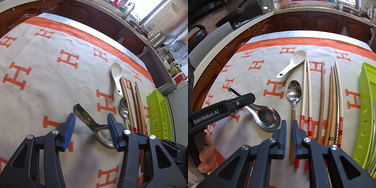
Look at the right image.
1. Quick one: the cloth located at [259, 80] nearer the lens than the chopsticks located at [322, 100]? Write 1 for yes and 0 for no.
0
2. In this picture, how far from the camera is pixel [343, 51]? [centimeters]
21.2 centimeters
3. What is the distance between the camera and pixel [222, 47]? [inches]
13.6 inches
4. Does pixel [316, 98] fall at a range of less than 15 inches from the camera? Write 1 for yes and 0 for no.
1
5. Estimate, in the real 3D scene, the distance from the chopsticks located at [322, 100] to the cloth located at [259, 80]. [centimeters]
15.2 centimeters
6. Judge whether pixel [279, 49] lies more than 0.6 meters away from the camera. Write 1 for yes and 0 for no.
0
